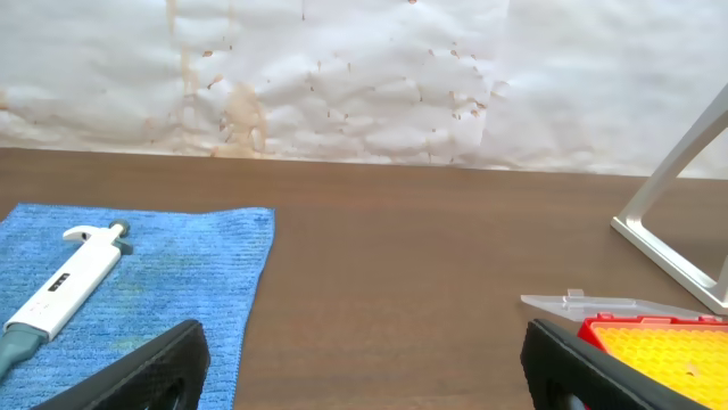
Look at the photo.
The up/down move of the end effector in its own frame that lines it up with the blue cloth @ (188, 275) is 5.6 inches down.
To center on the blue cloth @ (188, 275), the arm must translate left.
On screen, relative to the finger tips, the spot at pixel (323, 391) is lower.
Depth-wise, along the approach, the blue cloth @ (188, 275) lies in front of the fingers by 8.0 inches.
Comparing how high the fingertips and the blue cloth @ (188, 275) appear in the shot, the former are lower.
